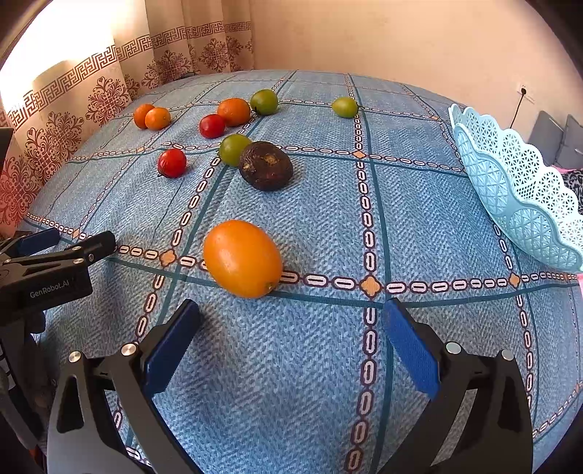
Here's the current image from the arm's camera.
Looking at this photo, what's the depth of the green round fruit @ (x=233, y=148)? 6.6 in, roughly.
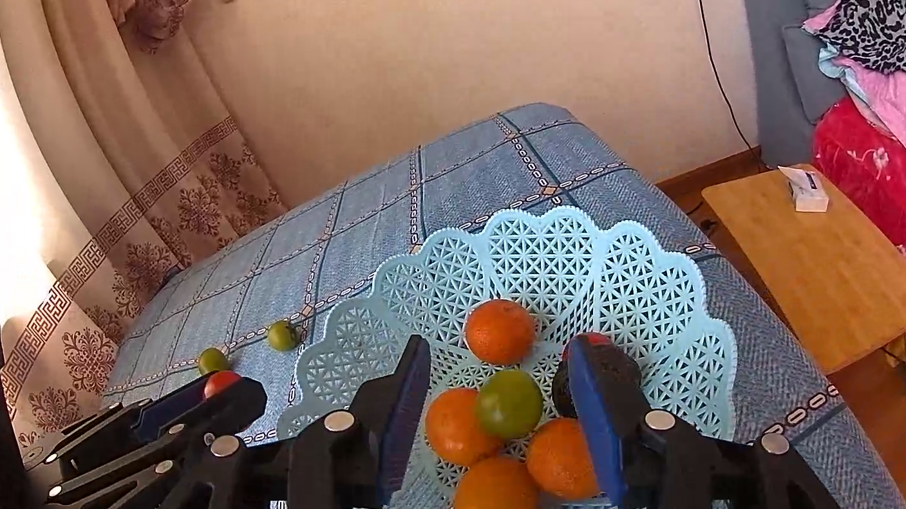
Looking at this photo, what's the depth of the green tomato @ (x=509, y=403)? 6.1 in, roughly.
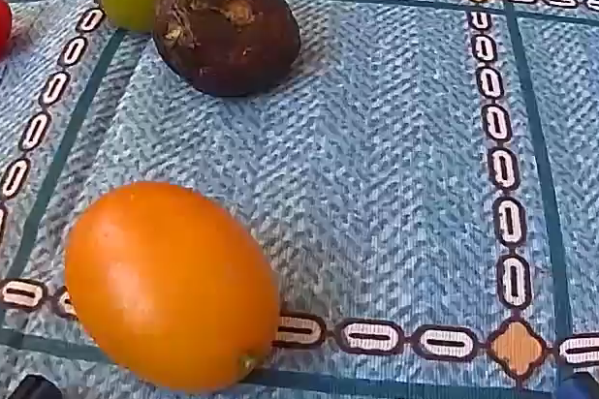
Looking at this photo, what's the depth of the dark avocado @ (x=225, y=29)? 5.9 in, roughly.
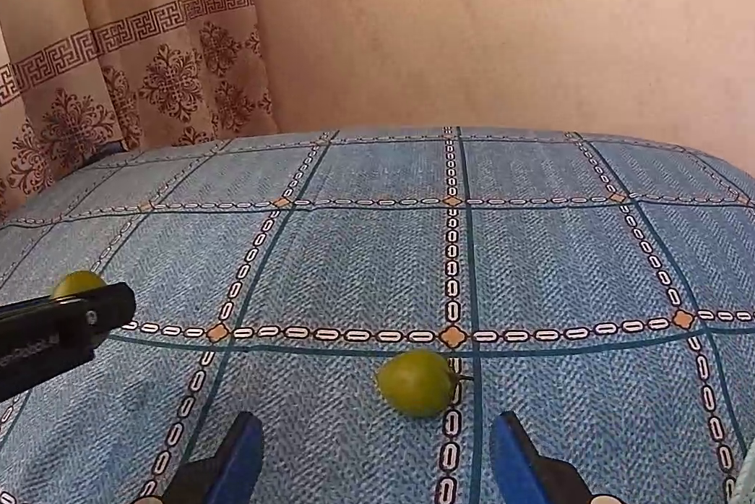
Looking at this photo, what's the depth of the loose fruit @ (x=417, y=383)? 7.0 in, roughly.
